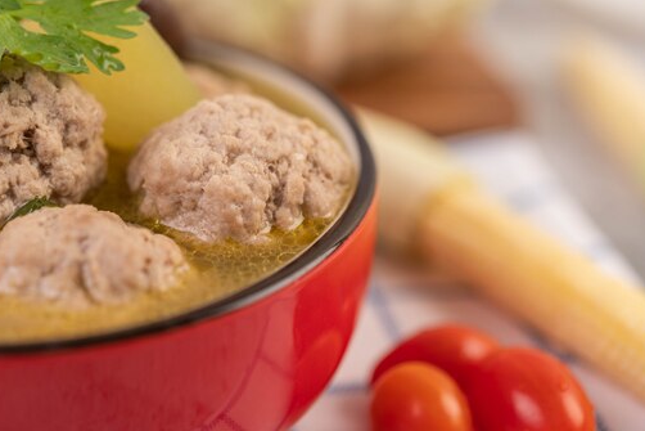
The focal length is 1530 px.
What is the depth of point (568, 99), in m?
0.512
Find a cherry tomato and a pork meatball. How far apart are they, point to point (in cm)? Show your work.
Cherry tomato: at (442, 351), depth ≈ 30.9 cm
Pork meatball: at (238, 171), depth ≈ 26.2 cm
Offset in the image plane ≈ 5.4 cm
Depth offset = 30.9 - 26.2 = 4.7 cm
Straight-line distance = sqrt(offset in the image plane^2 + depth offset^2) = sqrt(5.4^2 + 4.7^2) = 7.2 cm
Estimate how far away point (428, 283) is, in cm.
36.3
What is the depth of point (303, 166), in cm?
27.0
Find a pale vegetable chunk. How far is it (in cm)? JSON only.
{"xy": [136, 82], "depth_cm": 28.0}
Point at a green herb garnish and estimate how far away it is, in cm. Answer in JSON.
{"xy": [32, 207], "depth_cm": 25.7}
